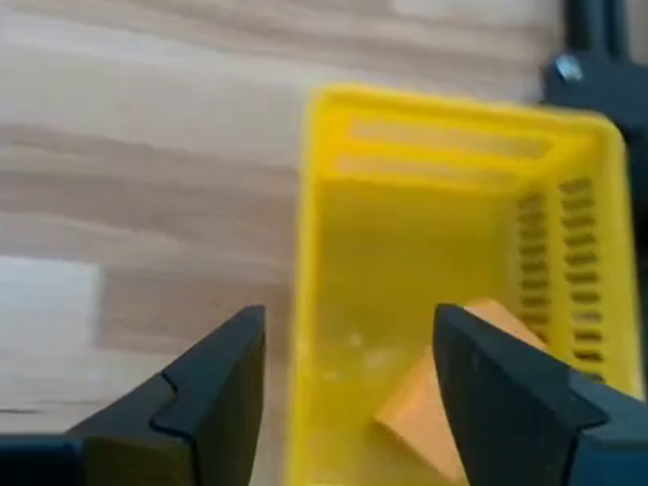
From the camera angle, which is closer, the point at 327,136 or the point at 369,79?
the point at 327,136

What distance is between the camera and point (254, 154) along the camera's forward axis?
22.7 cm

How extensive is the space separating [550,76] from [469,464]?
195mm

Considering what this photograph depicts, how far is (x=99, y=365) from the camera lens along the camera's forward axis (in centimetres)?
20.1

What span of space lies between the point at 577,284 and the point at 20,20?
9.98 inches

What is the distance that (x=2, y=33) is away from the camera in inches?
8.51

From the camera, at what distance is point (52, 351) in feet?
0.653

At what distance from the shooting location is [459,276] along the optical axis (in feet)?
0.757

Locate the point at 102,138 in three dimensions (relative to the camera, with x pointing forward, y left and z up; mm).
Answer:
(216, 93, 44)

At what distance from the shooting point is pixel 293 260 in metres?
0.222

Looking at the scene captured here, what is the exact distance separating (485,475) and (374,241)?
0.488ft

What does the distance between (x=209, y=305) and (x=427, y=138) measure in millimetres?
108

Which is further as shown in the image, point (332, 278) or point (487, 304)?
point (332, 278)

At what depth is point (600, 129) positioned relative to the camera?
189 millimetres

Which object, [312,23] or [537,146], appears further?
[312,23]

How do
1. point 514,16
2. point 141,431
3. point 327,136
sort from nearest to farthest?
point 141,431 < point 327,136 < point 514,16

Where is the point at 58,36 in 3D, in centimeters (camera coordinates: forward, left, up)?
(22.0, 11.5, 9.0)

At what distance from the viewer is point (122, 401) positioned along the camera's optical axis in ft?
0.218

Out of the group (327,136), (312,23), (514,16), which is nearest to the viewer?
(327,136)

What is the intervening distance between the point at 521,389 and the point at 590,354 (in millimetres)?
147

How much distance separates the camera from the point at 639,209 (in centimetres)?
19.8

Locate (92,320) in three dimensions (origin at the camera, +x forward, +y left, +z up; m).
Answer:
(0.204, 0.092, -0.031)

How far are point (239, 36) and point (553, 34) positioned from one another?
15.7cm
